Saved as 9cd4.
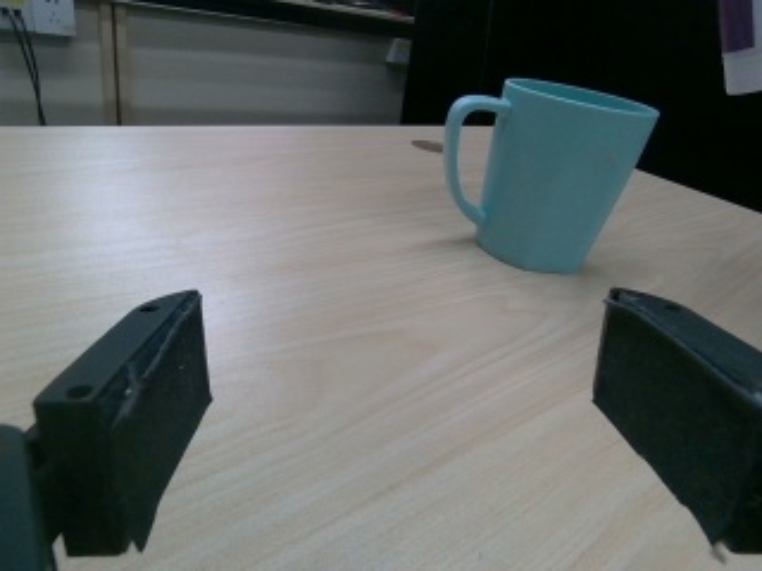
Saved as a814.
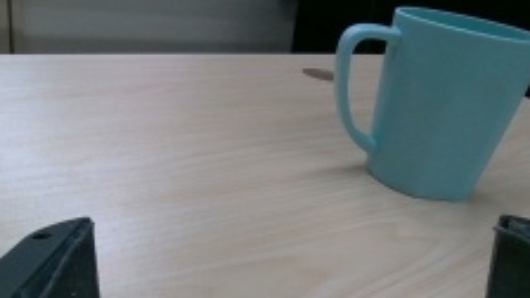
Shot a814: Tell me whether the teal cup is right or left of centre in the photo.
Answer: right
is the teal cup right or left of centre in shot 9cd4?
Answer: right
